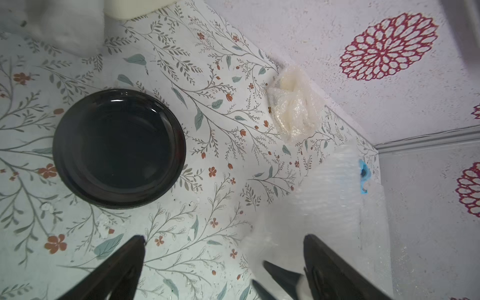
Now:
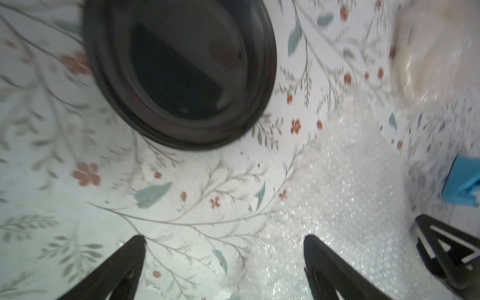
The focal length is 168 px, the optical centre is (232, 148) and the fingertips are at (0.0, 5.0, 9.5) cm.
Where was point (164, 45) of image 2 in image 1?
[106, 148]
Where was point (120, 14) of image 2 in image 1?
[75, 135]
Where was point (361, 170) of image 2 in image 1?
[273, 189]
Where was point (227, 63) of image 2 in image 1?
[149, 147]
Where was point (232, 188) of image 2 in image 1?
[172, 227]
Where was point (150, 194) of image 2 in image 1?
[106, 247]
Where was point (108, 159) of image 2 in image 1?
[72, 229]
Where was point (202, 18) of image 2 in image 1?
[129, 127]
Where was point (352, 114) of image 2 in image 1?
[253, 153]
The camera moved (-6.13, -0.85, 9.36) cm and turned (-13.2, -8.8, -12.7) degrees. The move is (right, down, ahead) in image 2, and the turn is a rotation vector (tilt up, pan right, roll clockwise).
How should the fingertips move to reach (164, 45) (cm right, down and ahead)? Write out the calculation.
In image 1: (106, 148)
Lens distortion: small, but non-square pixels can throw off triangulation
Depth ≈ 12.8 cm
Right of the camera ≈ -5.2 cm
Down from the camera ≈ -7.4 cm
From the fingertips = (right, down, depth) − fingertips = (-5.2, -7.4, 12.8) − (0.0, 5.0, 9.5) = (-5.2, -12.4, 3.3) cm
Between the fingers? no
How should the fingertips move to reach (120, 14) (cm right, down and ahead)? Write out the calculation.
In image 1: (75, 135)
Lens distortion: small, but non-square pixels can throw off triangulation
Depth ≈ 11.7 cm
Right of the camera ≈ -7.8 cm
Down from the camera ≈ -8.8 cm
From the fingertips = (right, down, depth) − fingertips = (-7.8, -8.8, 11.7) − (0.0, 5.0, 9.5) = (-7.8, -13.8, 2.2) cm
Between the fingers? no
